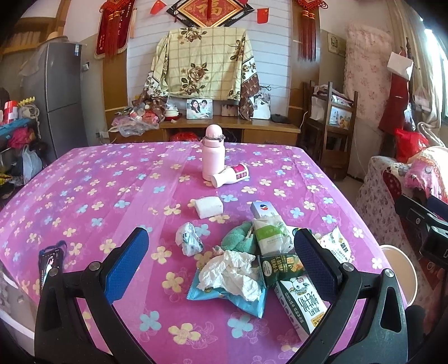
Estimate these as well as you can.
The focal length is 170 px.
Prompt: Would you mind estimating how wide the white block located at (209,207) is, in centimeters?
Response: Approximately 6.1 cm.

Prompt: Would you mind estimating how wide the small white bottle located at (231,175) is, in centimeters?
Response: Approximately 5.3 cm.

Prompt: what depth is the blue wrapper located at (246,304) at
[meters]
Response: Roughly 0.204 m.

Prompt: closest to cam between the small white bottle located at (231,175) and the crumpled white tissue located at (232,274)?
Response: That's the crumpled white tissue.

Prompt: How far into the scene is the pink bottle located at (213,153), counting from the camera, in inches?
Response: 18.9 in or so.

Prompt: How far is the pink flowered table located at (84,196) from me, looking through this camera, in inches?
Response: Close to 17.0 in.

